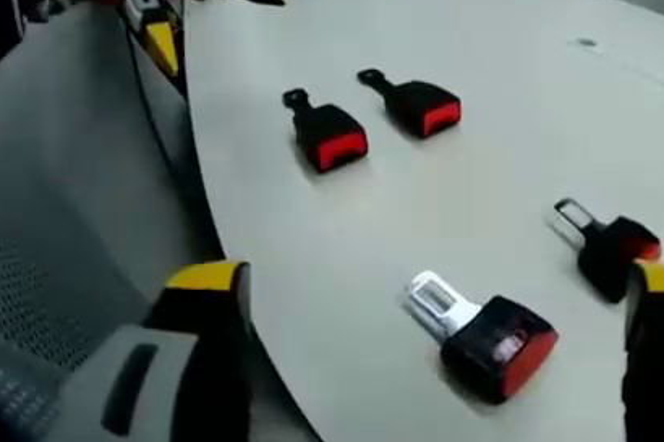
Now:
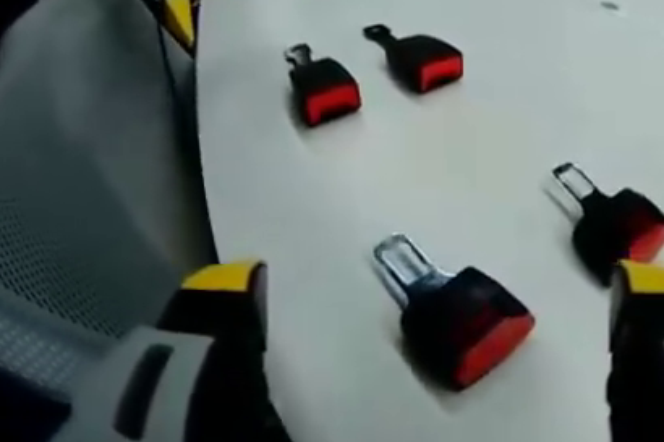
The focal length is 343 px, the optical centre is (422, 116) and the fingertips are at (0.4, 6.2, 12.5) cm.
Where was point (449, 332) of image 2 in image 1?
[488, 353]
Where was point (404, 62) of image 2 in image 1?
[404, 108]
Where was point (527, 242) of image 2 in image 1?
[536, 272]
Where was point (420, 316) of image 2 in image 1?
[457, 343]
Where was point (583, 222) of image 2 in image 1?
[586, 250]
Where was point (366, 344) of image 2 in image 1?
[409, 375]
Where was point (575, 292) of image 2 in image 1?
[588, 311]
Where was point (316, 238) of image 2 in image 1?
[345, 282]
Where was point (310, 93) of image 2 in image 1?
[319, 140]
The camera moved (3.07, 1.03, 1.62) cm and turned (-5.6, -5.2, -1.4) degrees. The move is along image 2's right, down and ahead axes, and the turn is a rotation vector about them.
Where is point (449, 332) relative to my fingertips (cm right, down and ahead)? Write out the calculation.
Same point in image 1: (488, 353)
Lens distortion: too large to triangulate
Estimated depth ≈ 12.1 cm
Right of the camera ≈ 1.1 cm
Down from the camera ≈ 8.9 cm
Offset = (right, down, depth) - fingertips = (1.1, 8.9, 12.1) - (0.4, 6.2, 12.5) = (0.7, 2.7, -0.4) cm
Between the fingers? no
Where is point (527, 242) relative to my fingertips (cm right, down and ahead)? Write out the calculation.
Same point in image 1: (536, 272)
Lens distortion: too large to triangulate
Estimated depth ≈ 18.8 cm
Right of the camera ≈ 6.2 cm
Down from the camera ≈ 7.4 cm
Offset = (right, down, depth) - fingertips = (6.2, 7.4, 18.8) - (0.4, 6.2, 12.5) = (5.8, 1.2, 6.3) cm
Between the fingers? no
